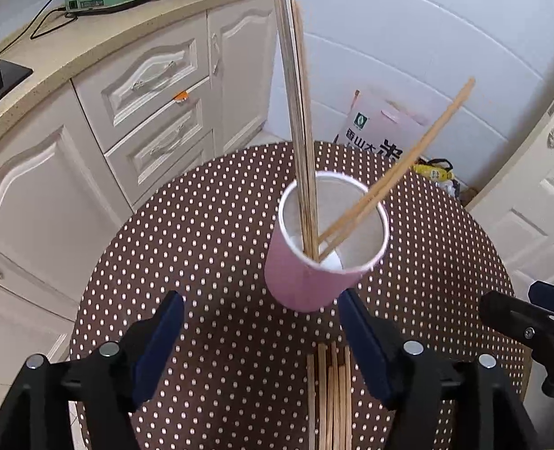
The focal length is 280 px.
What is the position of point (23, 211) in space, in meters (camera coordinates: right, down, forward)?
(-0.492, -0.026, 0.371)

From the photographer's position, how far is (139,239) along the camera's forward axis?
0.265 metres

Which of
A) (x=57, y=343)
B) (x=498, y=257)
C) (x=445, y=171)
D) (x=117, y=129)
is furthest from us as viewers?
(x=445, y=171)

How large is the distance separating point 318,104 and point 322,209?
98.0 centimetres

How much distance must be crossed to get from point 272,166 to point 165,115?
47.6 centimetres

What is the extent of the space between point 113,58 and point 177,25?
0.187 metres

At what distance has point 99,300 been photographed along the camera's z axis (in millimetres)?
226

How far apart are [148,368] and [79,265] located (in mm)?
724

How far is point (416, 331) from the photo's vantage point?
250 millimetres

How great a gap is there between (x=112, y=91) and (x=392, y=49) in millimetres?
837

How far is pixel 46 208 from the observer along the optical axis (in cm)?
42.7

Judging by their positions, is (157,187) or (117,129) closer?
(117,129)

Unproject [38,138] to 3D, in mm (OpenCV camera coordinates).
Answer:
(-424, -156, 339)

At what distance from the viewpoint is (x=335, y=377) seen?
22.0 cm

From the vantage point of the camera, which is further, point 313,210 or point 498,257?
point 498,257

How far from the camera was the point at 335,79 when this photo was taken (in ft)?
3.066

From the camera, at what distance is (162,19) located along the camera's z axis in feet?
1.426

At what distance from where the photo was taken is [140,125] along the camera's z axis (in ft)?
1.922

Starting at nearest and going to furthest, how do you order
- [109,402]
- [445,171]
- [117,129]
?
1. [109,402]
2. [117,129]
3. [445,171]

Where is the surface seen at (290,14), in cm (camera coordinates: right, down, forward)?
(1.0, -12.9, 13.4)

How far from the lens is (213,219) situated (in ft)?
0.947

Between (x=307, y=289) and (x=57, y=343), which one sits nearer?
(x=307, y=289)

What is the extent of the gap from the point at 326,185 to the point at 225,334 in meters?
0.155
